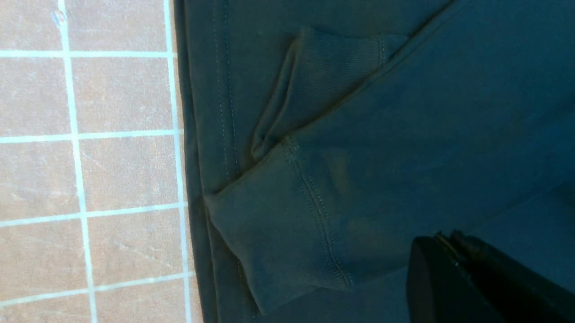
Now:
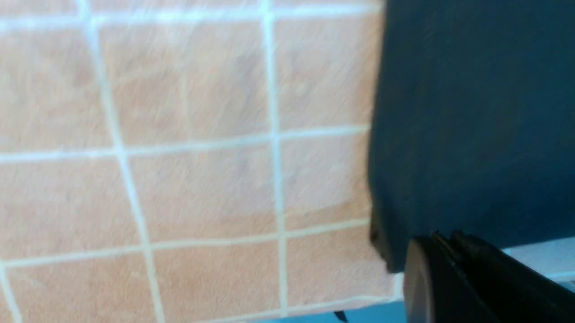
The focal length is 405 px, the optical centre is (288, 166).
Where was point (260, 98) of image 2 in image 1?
out of view
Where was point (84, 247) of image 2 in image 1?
out of view
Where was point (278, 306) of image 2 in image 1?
out of view
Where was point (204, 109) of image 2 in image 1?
out of view
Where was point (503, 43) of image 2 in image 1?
out of view
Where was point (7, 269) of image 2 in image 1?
out of view
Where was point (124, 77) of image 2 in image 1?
out of view
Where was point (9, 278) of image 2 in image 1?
out of view
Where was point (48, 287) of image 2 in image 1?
out of view
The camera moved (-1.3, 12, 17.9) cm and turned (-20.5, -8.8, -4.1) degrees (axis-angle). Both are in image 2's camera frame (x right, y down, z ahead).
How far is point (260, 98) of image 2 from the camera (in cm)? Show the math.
Same point in image 1: out of view, so can't triangulate
Depth by eye ≈ 12.9 cm
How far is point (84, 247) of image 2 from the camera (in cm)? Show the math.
Same point in image 1: out of view, so can't triangulate
Depth by eye ≈ 14.4 cm
